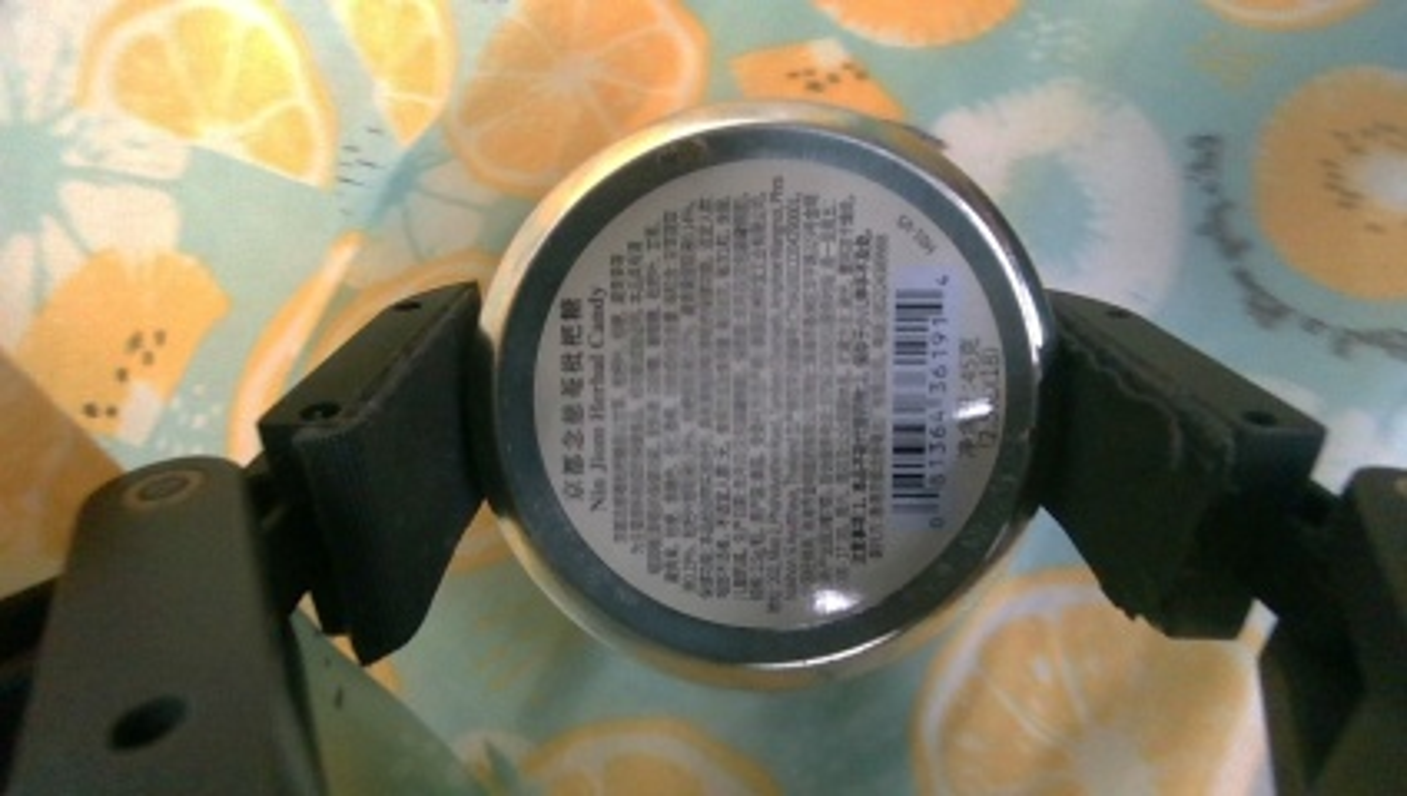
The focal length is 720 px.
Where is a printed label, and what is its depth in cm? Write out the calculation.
Position in the image: (768, 406)
Edges: (535, 393), (1000, 393)
Span in pixels = 1000 − 535 = 465 px
Real span ≈ 4.9 cm
Distance from the camera = focal length × real span / span in pixels = 720 × 4.9 / 465 = 7.6 cm
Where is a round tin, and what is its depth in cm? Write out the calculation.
Position in the image: (764, 323)
Edges: (724, 681), (792, 105)
Span in pixels = √((792 − 724)² + (681 − 105)²) = 580 px
Real span ≈ 6.2 cm
Distance from the camera = focal length × real span / span in pixels = 720 × 6.2 / 580 = 7.7 cm
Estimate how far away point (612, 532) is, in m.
0.08
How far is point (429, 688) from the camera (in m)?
0.11
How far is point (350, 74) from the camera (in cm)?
13.5
